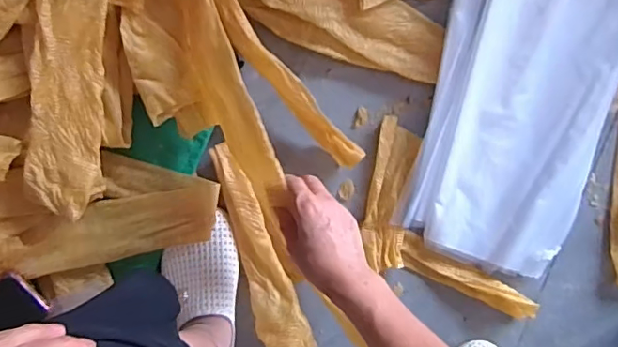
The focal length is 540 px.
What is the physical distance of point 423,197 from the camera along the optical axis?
68.7 cm

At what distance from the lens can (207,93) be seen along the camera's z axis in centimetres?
61.2

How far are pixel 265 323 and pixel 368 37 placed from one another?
369 millimetres

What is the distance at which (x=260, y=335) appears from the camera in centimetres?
66.7

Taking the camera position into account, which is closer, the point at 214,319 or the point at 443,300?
the point at 214,319

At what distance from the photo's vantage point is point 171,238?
63.2 centimetres

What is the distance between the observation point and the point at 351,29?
0.66 m

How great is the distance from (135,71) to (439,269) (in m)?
0.44

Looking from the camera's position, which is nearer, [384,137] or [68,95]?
[68,95]

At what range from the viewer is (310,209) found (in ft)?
1.69

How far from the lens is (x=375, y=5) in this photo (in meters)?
0.65

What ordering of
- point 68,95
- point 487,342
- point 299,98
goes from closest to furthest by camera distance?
point 68,95 → point 299,98 → point 487,342

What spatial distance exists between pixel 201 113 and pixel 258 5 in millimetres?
138

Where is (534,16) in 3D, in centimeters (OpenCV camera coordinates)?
(25.5, -17.6, 66.8)

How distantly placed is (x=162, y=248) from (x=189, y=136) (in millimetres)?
138

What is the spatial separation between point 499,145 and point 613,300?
0.861 feet

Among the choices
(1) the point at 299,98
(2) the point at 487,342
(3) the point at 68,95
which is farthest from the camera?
(2) the point at 487,342

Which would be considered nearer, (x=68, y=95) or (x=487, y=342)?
(x=68, y=95)

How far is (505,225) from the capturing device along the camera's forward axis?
68.6 centimetres

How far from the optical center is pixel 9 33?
562 mm

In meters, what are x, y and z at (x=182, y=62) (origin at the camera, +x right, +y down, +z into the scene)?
(-0.145, -0.124, 0.619)

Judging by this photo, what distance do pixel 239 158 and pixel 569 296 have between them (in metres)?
0.47

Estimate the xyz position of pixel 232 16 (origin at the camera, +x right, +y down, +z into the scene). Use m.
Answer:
(-0.087, -0.171, 0.613)
